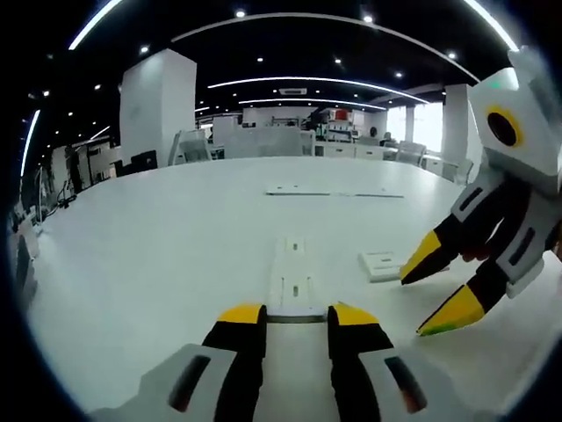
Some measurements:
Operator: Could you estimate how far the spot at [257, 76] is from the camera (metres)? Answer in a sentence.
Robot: The spot at [257, 76] sits 3.871 metres from the camera.
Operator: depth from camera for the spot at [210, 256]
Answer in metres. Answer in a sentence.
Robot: The spot at [210, 256] has a depth from the camera of 0.179 metres.
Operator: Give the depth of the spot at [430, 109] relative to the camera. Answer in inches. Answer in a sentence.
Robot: The spot at [430, 109] has a depth from the camera of 146.2 inches.
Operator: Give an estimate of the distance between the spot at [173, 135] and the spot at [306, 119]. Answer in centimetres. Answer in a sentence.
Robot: The estimated distance from the spot at [306, 119] to the spot at [173, 135] is 419.4 centimetres.
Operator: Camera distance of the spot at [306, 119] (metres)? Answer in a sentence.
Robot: The estimated depth of the spot at [306, 119] from the camera is 5.239 metres.
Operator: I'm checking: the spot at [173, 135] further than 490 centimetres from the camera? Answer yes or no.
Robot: No
